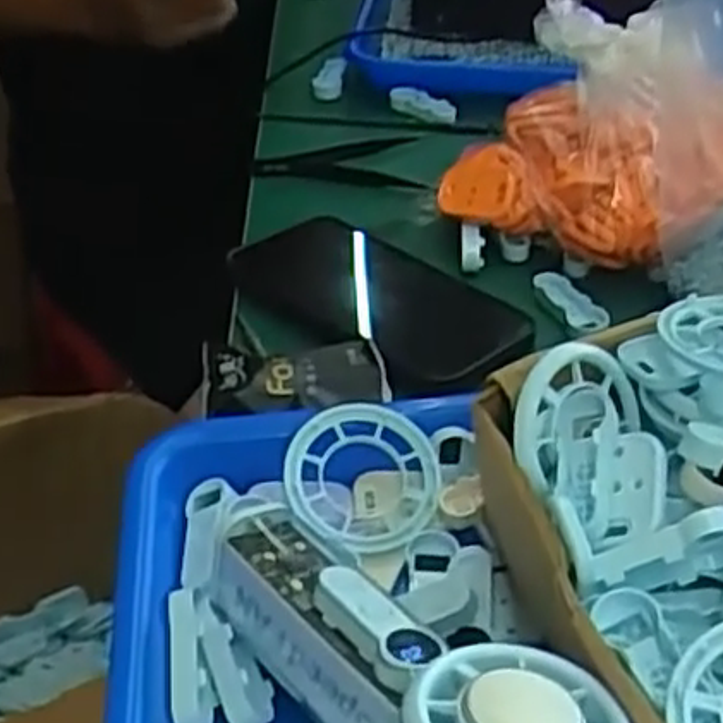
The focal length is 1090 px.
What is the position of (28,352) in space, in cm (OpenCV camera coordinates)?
(-42.6, -1.2, 141.7)

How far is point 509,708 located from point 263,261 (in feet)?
1.067

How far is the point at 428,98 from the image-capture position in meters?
0.684

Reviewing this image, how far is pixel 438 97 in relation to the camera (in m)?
0.684

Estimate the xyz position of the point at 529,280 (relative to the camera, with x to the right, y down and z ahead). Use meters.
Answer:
(0.083, -0.040, 0.530)

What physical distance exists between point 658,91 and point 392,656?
0.338m

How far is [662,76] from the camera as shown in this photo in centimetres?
52.4

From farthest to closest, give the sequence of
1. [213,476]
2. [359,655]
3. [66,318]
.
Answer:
[66,318] > [213,476] > [359,655]

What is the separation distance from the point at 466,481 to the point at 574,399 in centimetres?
7.7

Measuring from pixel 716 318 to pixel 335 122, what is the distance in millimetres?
374

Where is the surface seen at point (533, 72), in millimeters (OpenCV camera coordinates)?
(101, -170, 632)

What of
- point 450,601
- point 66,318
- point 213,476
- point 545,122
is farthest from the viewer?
point 66,318

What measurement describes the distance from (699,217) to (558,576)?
0.821ft

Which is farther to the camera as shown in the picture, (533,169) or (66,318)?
(66,318)

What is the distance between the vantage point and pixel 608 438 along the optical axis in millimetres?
337

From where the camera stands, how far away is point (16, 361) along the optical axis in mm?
1423

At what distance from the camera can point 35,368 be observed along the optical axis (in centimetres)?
143.0

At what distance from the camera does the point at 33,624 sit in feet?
2.871

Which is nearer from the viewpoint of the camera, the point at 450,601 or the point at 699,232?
the point at 450,601

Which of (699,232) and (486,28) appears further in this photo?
(486,28)

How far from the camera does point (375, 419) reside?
417 mm

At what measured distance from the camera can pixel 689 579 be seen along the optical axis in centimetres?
31.5

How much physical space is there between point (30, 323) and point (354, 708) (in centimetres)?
116.1
